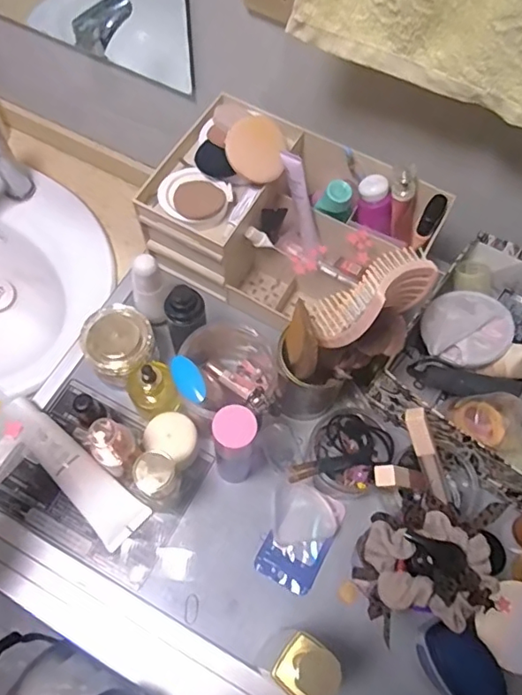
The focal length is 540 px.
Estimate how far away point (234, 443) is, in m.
0.476
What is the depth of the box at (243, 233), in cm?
60.2
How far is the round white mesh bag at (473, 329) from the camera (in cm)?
56.7
